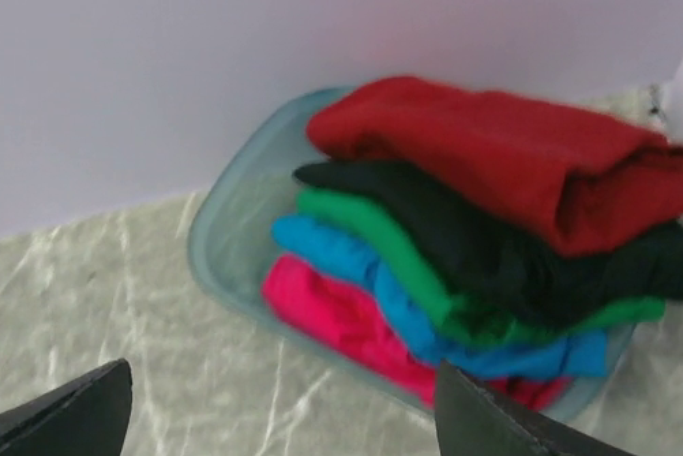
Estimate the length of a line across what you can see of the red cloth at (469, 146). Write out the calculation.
Physical span ~ 27.6 cm
Edges: (337, 102), (678, 216)
Span in pixels = sqrt((678 - 337)**2 + (216 - 102)**2) = 360 px
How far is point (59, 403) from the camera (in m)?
0.11
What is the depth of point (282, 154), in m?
0.51
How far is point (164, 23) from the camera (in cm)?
44.7
